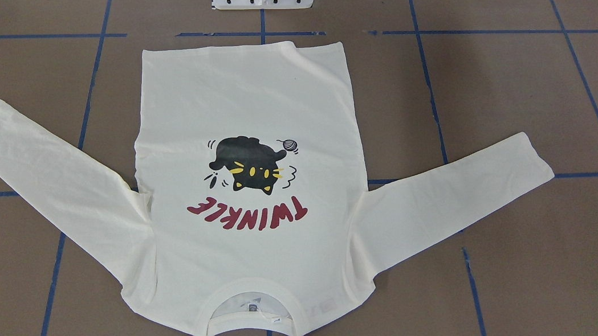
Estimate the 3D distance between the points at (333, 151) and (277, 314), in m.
0.35
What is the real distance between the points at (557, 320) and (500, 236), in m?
0.17
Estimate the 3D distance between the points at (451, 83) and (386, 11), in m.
0.27
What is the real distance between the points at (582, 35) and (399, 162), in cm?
65.6
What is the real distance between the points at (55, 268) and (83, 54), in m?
0.50
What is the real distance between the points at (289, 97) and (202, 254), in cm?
39.3
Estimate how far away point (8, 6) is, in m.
1.00
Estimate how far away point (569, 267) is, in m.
0.79
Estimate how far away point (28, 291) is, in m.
0.73
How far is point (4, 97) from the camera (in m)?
0.89
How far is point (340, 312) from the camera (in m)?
0.73
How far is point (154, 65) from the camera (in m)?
0.94
